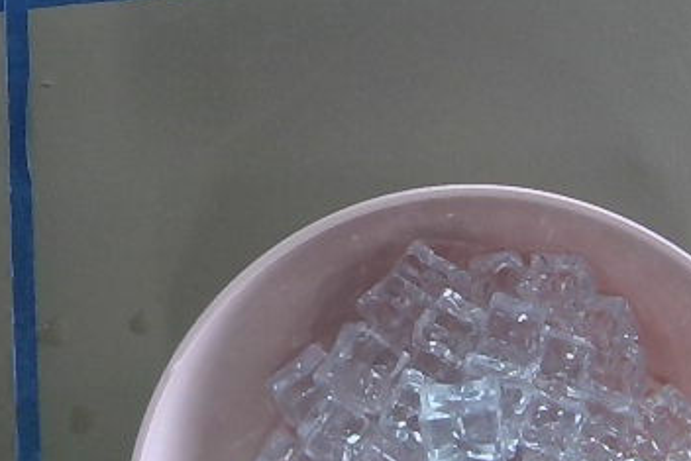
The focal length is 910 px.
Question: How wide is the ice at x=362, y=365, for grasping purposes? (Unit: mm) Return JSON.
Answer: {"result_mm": 24}

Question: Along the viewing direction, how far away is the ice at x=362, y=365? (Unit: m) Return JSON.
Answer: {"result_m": 0.32}

